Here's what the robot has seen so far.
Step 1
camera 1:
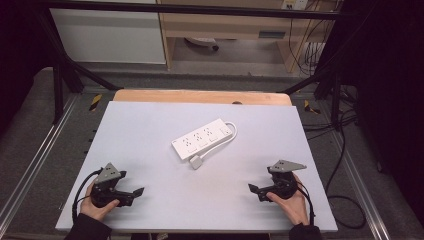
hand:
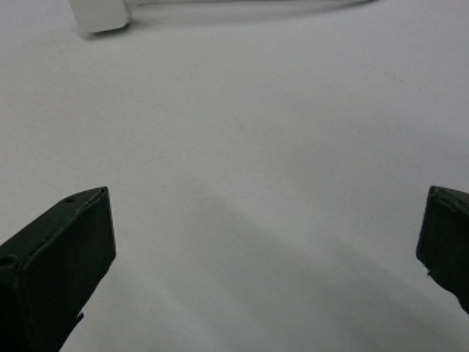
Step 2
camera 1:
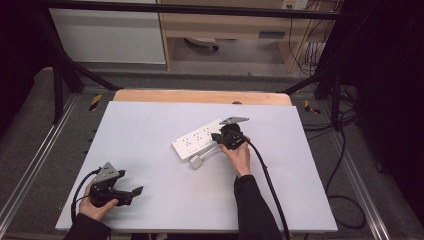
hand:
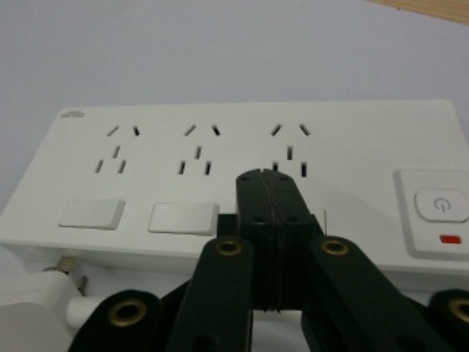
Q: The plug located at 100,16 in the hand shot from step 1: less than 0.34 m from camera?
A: Yes
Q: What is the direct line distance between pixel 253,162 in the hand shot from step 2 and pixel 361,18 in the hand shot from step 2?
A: 0.170 m
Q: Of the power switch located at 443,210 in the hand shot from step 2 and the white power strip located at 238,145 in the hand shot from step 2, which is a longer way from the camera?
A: The white power strip lies farther out.
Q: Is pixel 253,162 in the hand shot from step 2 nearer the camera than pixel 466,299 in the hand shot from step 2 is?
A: No
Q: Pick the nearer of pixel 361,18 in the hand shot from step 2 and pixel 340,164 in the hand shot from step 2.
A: Pixel 340,164 in the hand shot from step 2.
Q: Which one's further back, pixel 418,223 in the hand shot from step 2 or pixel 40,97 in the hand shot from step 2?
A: I'd go with pixel 40,97 in the hand shot from step 2.
